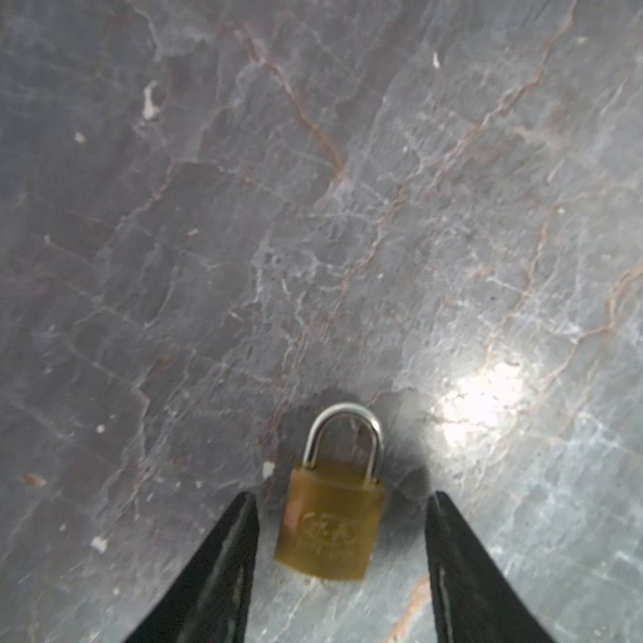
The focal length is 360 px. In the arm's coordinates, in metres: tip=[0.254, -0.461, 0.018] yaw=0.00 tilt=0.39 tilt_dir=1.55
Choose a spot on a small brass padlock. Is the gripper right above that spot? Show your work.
Small brass padlock: pixel (333, 529)
Going straight down, the gripper lands at: (335, 518)
Error right in the image ≈ -0.001 m
Error up in the image ≈ 0.001 m
Image right, in the arm's axes = (cos(yaw), sin(yaw)) = (cos(0.00), sin(0.00)) = (1.000, 0.000)
Image up, in the arm's axes = (-sin(yaw), cos(yaw)) = (0.000, 1.000)
Move = error right * image right + error up * image up = -0.001 * (1.000, 0.000) + 0.001 * (0.000, 1.000) = (-0.001, 0.001) m
New position = tip + move = (0.254, -0.461) + (-0.001, 0.001) = (0.253, -0.460) m
Distance to move = sqrt((-0.001)^2 + 0.001^2) = 0.001 m
Lined up (within 0.02 m)? 0.001 < 0.02, so yes
